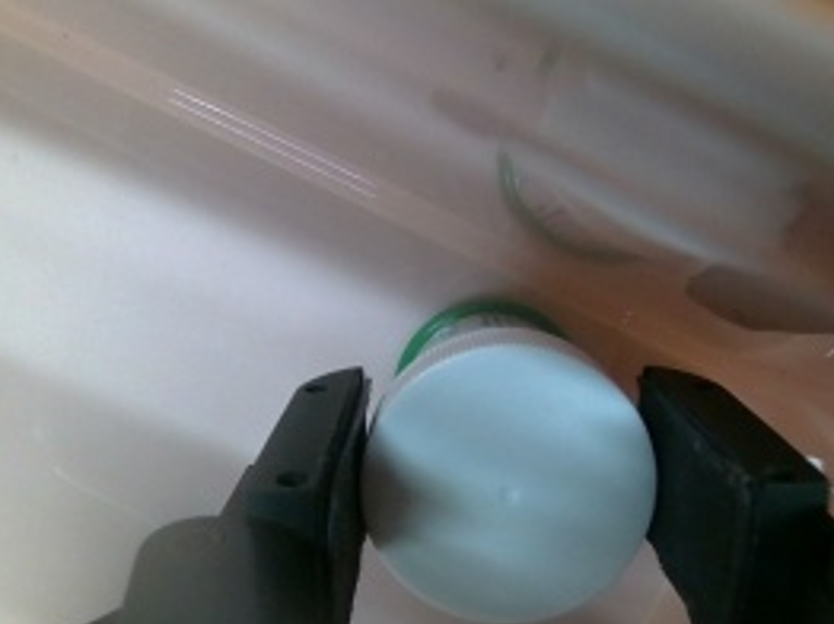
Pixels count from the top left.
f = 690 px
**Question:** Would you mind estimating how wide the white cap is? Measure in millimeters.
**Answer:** About 37 mm across.

